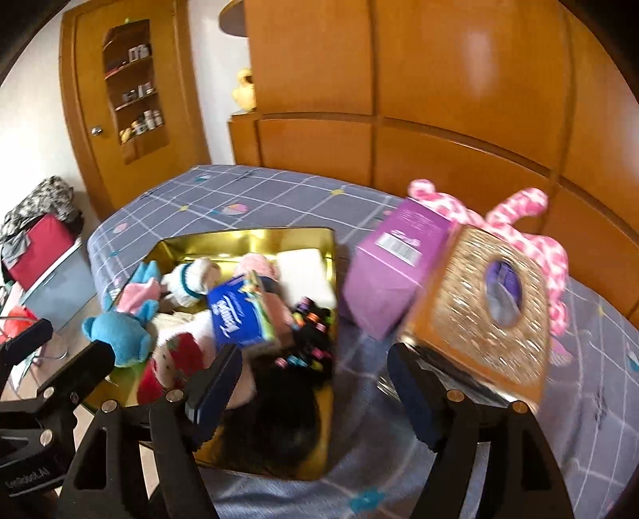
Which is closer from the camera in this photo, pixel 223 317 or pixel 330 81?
pixel 223 317

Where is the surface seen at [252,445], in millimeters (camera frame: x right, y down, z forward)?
(-52, 140, 166)

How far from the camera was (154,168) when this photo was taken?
4.670 ft

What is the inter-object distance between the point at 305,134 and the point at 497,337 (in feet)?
1.996

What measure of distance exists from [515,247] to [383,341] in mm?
172

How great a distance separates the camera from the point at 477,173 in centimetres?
35.9

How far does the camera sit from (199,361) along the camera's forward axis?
0.179 meters

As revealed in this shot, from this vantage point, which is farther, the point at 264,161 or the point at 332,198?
the point at 264,161

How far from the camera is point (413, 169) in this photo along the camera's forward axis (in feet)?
1.464

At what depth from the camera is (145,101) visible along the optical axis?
139.6 centimetres

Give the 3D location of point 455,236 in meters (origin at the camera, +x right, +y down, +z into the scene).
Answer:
(0.131, -0.039, 0.200)

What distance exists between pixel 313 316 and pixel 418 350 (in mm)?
113

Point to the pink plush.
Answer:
(547,254)

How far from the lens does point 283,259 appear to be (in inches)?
12.34

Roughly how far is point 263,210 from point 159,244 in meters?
0.212

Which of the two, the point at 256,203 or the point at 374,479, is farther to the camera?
the point at 256,203

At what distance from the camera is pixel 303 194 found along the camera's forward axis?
1.640 ft

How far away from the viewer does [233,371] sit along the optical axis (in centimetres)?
9.8
